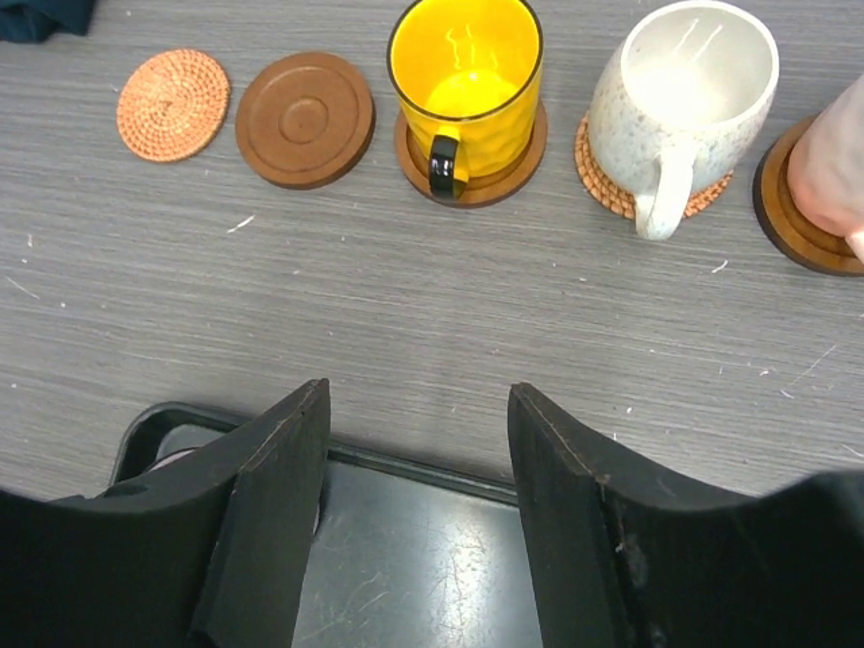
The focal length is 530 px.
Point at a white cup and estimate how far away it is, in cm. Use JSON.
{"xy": [682, 100], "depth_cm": 31.6}
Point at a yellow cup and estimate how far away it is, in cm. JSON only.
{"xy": [463, 57], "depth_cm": 35.3}
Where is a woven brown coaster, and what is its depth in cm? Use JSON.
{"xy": [618, 201], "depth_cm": 35.8}
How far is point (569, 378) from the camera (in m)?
0.349
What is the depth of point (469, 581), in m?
0.337
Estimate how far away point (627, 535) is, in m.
0.063
